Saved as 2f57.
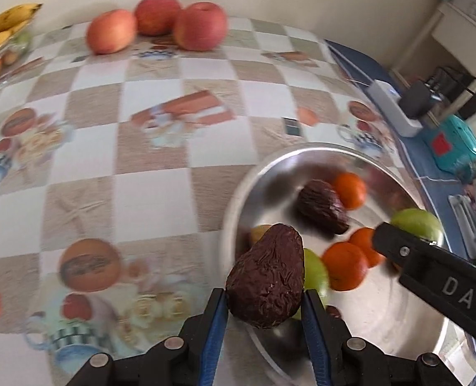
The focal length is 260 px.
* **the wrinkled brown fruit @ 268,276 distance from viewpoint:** 4.1in
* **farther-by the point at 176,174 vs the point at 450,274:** 6.0in
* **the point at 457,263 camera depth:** 2.1in
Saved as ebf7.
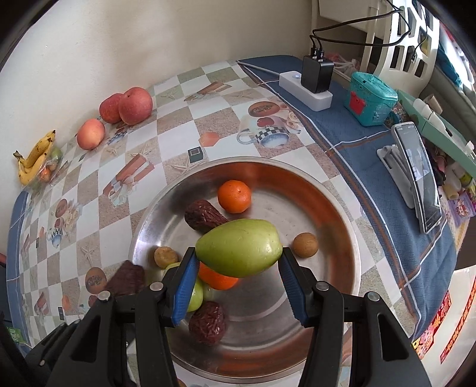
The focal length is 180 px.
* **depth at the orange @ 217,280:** 5.7in
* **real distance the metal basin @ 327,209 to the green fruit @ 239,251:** 4.5in
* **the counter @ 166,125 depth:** 10.7in
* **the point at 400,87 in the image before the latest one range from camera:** 19.0in
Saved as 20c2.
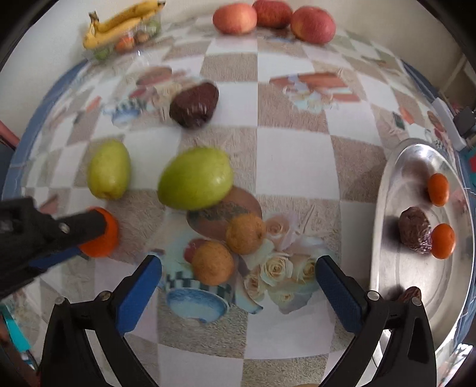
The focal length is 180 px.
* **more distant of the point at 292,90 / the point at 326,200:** The point at 292,90
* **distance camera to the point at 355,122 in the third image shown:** 5.5in
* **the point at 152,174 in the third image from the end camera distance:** 8.0in
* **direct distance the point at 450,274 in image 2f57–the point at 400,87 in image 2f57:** 23.9in
